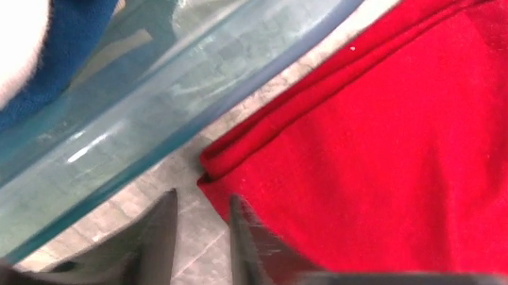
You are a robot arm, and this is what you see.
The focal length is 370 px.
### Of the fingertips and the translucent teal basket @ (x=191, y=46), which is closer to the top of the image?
the translucent teal basket @ (x=191, y=46)

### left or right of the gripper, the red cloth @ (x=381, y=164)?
right

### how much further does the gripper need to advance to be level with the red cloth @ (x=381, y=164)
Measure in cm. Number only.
3.2

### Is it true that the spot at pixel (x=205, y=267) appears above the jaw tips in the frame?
no

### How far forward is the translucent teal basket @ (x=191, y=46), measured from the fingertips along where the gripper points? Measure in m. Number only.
0.043

